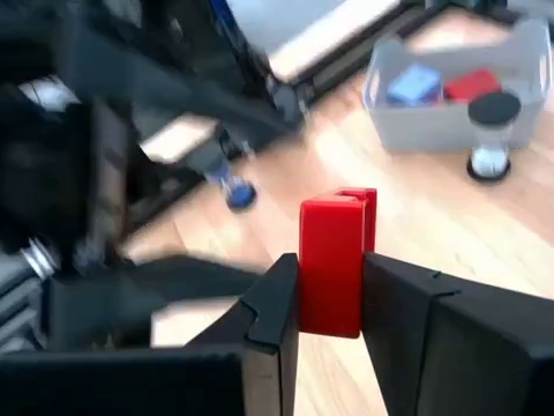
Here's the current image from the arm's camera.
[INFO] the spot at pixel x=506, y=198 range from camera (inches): 15.8
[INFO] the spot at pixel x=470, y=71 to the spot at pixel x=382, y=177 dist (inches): 7.6
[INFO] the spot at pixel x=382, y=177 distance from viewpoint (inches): 18.9
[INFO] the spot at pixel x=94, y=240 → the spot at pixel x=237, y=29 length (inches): 16.3
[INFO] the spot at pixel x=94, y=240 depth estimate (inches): 6.2
